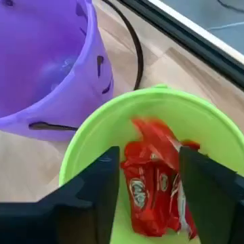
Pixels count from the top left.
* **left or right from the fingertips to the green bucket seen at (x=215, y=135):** Right
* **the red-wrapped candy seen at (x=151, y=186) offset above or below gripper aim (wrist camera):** 9.0 cm down
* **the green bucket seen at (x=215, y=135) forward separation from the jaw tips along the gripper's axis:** 7.5 cm
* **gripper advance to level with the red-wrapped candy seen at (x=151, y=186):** 9.7 cm
